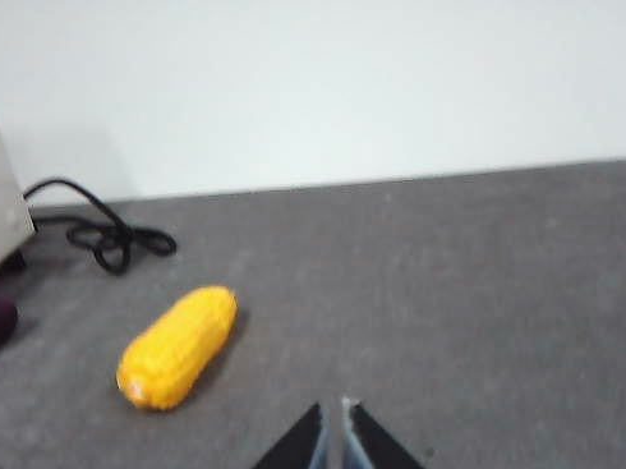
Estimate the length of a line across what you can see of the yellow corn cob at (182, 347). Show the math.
True size ~ 4.3 cm
Opposite edges: (152, 325), (205, 364)
Apparent size = sqrt((205 - 152)**2 + (364 - 325)**2) = 66 px
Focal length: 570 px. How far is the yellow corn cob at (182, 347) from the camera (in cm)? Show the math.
Distance = focal length * true size / apparent size = 570 * 4.3 / 66 = 37.1 cm
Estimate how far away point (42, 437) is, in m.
0.356
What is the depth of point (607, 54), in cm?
70.6
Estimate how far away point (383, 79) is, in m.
0.721
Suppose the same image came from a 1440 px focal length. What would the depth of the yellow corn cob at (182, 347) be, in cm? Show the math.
Distance = focal length * true size / apparent size = 1440 * 4.3 / 66 = 93.8 cm
